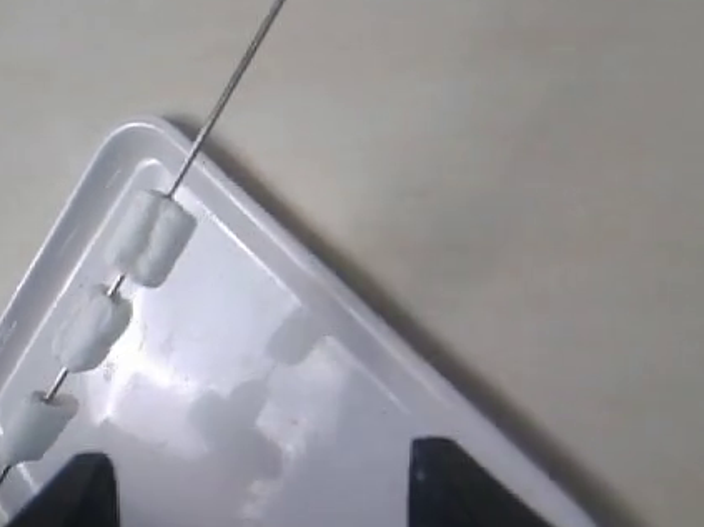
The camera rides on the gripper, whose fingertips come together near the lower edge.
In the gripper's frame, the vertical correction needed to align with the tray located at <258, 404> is 7 cm down.
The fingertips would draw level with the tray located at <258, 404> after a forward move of 17 cm.
